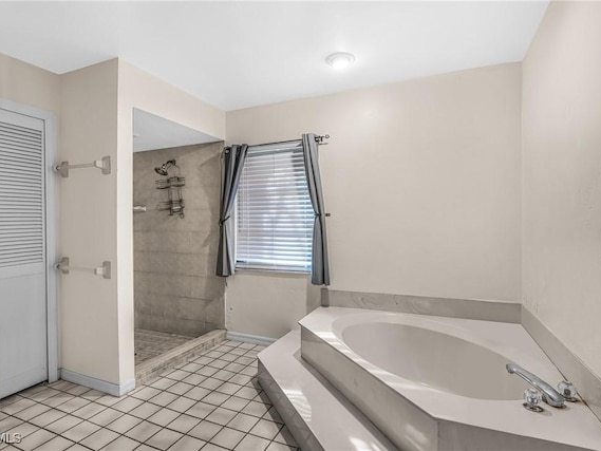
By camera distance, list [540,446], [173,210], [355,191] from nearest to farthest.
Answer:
[540,446] → [355,191] → [173,210]

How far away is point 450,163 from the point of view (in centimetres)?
263

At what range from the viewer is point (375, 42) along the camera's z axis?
219cm

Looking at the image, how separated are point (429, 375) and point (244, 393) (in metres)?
1.26

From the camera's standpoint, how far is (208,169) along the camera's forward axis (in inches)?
137

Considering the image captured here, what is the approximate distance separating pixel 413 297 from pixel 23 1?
304cm

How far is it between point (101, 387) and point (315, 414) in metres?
1.55

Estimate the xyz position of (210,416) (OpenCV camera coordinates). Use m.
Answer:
(-0.54, 1.14, 2.04)

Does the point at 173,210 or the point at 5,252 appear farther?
the point at 173,210

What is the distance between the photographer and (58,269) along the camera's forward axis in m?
2.50

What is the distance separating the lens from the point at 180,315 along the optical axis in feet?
11.9

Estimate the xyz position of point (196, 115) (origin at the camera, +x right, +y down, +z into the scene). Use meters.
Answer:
(-0.93, -0.98, 3.04)

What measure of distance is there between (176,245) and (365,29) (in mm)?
2738

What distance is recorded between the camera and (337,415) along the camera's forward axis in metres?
1.79

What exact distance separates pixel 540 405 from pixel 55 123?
10.9 ft

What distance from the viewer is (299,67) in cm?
249

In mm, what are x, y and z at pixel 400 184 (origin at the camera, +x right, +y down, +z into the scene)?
(796, -329, 2781)

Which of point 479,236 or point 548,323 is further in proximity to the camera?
point 479,236

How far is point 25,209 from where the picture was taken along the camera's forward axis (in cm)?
231

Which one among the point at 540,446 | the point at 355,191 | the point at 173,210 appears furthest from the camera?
the point at 173,210

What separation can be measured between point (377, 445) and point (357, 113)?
235 cm

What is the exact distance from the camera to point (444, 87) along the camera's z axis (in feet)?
8.68

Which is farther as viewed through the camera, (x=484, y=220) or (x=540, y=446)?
(x=484, y=220)
